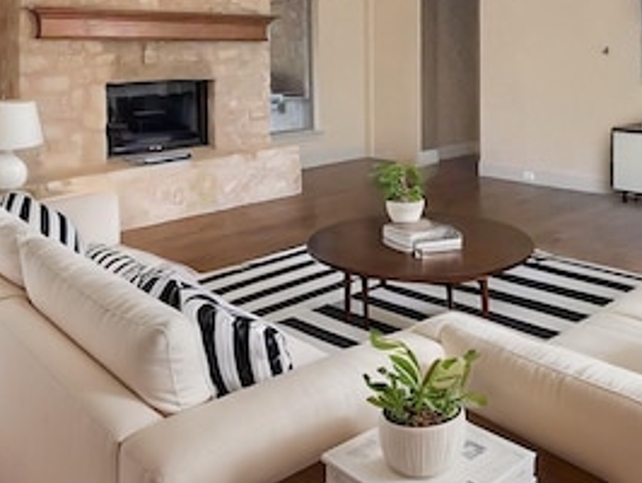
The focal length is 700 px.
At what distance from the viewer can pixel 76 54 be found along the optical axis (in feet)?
17.5

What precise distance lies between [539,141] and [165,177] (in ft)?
11.6

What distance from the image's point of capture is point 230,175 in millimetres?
6124

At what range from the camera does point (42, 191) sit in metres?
5.04

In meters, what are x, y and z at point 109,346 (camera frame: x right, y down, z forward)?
(-0.46, 0.21, 1.61)

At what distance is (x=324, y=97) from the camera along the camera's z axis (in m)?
7.78

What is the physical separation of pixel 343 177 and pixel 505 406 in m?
5.69

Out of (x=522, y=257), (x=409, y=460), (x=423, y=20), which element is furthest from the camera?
(x=423, y=20)

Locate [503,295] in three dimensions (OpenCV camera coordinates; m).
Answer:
(0.98, 0.26, 3.86)

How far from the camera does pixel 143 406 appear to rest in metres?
1.49

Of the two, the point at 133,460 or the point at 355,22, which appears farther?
the point at 355,22

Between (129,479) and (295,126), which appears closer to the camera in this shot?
(129,479)

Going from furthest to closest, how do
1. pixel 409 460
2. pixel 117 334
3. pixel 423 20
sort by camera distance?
pixel 423 20, pixel 117 334, pixel 409 460

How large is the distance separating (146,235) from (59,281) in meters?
3.51

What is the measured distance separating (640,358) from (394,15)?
627cm

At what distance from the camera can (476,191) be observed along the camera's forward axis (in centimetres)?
646

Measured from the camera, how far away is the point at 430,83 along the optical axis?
8.13m

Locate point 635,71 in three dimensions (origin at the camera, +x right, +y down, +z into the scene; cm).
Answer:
(276, -150, 590)

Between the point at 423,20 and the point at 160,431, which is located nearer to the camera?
the point at 160,431

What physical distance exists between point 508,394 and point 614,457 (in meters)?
0.24

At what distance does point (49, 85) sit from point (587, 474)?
4889 mm

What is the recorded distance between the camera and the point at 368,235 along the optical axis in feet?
11.9

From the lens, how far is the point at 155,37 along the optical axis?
5.59 metres
